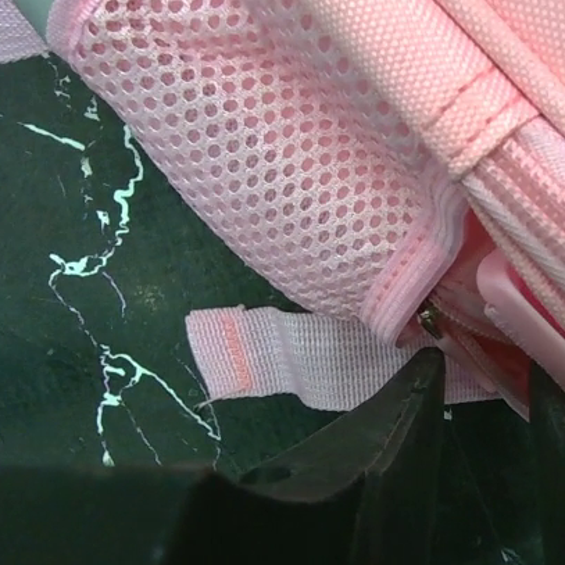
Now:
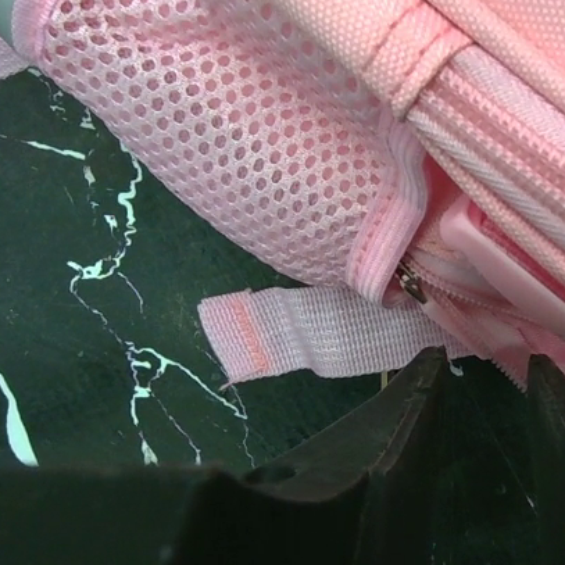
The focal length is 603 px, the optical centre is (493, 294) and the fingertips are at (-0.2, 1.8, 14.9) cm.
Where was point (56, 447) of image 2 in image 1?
[8, 448]
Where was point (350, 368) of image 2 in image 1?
[339, 402]
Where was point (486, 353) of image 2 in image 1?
[490, 384]
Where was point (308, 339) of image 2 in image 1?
[299, 366]
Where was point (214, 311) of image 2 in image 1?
[202, 325]
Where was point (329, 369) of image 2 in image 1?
[317, 401]
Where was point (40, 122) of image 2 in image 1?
[42, 106]
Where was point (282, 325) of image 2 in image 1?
[272, 346]
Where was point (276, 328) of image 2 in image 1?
[266, 348]
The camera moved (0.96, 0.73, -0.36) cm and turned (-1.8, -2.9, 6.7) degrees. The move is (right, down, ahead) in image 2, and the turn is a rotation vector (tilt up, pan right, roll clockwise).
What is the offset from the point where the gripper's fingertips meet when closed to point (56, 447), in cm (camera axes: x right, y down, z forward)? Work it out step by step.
In image 1: (8, 448)
Lens distortion: small
Corrected for the turn = (8, 448) rotated by (1.8, 2.9, -6.7) degrees = (79, 474)
Parallax in y = 474 - 447 = 27 px
Pixels from centre = 474 - 294 = 180 px
Depth = (focal length * move down - pixels from centre * move ahead) / parallax = (603 * 0.73 - 180 * (-0.36)) / 27 = (440.19 - (-64.8)) / 27 = 504.99 / 27 = 18.7 cm
Right of the camera ~ -13.8 cm
Down from the camera ~ 4.8 cm
Offset = (right, down, depth) - fingertips = (-13.8, 4.8, 18.7) - (-0.2, 1.8, 14.9) = (-13.6, 3.0, 3.8) cm
If I closed now, would that point be between the fingertips? no
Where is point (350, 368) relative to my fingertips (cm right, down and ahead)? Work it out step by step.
In image 1: (339, 402)
Lens distortion: small
Corrected for the turn = (339, 402) rotated by (1.8, 2.9, -6.7) degrees = (384, 397)
Parallax in x = 384 - 350 = 34 px
Pixels from centre = 384 - 493 = -109 px
Depth = (focal length * move right - pixels from centre * move ahead) / parallax = (603 * 0.96 - (-109) * (-0.36)) / 34 = (578.88 - 39.24) / 34 = 539.64 / 34 = 15.9 cm
Right of the camera = (x - centre x) * depth / focal length = (350 - 493) * 15.9 / 603 = -3.8 cm
Down from the camera = (y - centre y) * depth / focal length = (368 - 294) * 15.9 / 603 = 2.0 cm
Offset = (right, down, depth) - fingertips = (-3.8, 2.0, 15.9) - (-0.2, 1.8, 14.9) = (-3.6, 0.2, 1.0) cm
If I closed now, would that point be between the fingertips? maybe
